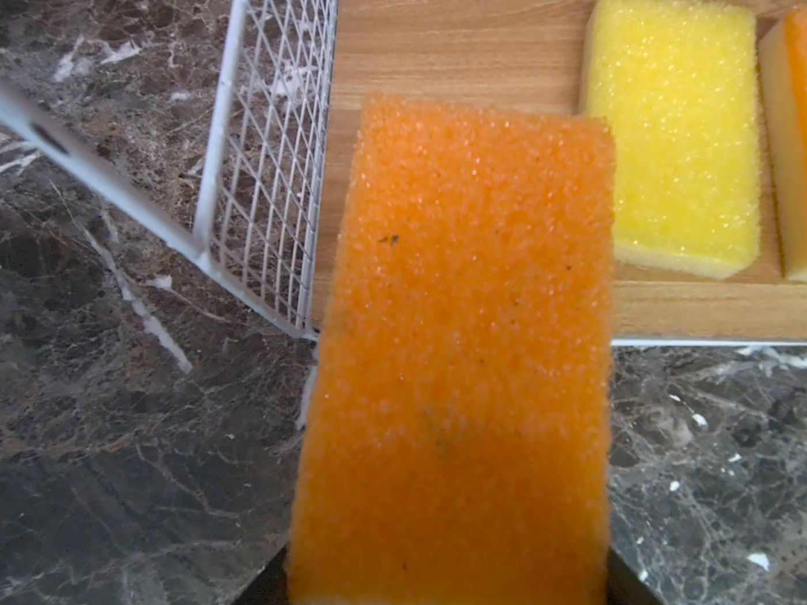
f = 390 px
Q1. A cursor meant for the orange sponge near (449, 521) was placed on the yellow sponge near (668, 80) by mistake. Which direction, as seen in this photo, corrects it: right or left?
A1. left

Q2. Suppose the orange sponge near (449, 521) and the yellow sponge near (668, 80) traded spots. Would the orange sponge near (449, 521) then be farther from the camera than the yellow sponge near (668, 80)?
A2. yes

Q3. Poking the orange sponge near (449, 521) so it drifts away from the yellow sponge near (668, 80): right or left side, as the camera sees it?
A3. right

